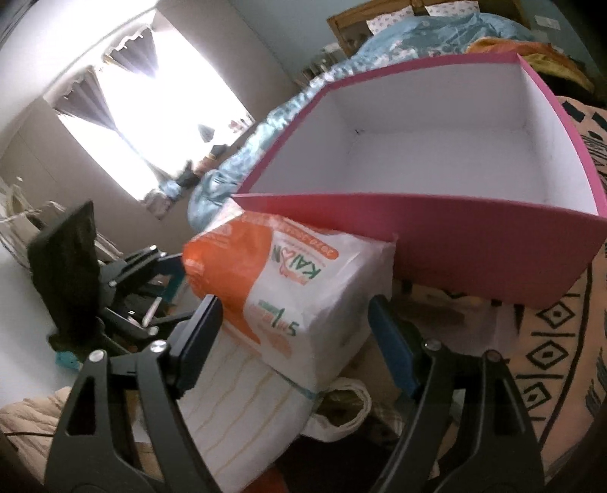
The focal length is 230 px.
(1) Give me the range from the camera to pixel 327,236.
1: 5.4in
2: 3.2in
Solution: 1
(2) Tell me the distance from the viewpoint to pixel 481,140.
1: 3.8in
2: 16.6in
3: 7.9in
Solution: 3
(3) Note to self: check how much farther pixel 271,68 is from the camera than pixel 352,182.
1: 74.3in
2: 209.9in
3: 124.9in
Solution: 1
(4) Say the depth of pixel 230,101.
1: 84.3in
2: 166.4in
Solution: 1
